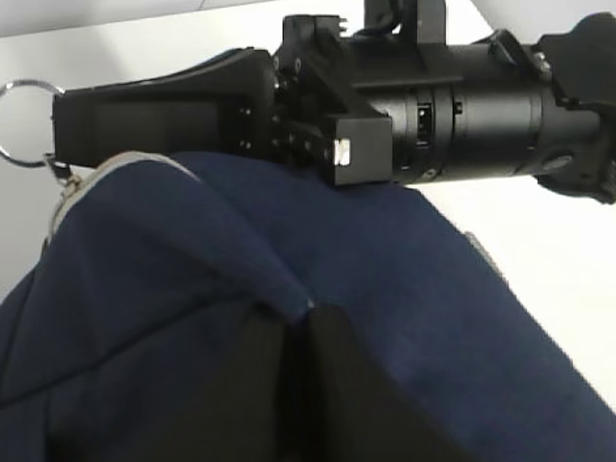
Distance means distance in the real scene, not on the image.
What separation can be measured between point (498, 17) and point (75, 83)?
52.8 centimetres

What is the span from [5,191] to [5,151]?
1.04 inches

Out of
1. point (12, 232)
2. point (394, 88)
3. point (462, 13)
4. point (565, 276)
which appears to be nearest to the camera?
point (394, 88)

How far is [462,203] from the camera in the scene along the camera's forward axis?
0.561 meters

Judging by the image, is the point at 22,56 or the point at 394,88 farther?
the point at 22,56

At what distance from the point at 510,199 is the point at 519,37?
23.8 centimetres

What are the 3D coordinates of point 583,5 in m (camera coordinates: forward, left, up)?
(0.684, -0.291, 0.238)

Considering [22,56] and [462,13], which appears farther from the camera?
[462,13]

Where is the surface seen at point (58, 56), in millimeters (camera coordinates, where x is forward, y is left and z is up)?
(400, 158, 110)

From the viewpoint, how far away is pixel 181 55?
45.9cm

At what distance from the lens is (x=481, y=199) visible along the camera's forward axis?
1.906 feet

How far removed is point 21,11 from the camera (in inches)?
14.70

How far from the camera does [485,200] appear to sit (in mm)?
584

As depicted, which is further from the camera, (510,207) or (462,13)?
(462,13)

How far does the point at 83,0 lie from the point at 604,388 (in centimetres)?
49.9

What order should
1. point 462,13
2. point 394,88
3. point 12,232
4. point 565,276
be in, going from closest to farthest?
point 394,88 → point 12,232 → point 565,276 → point 462,13

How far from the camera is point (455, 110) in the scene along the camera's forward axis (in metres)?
0.219

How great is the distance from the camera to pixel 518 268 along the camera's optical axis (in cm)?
56.2

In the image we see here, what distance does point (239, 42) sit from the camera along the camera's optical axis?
502 mm

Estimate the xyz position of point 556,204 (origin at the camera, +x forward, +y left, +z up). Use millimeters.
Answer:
(651, -246, 26)

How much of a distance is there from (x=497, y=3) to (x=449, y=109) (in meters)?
0.592

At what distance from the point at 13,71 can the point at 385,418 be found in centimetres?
36.7

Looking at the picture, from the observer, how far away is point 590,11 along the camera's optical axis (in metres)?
0.683
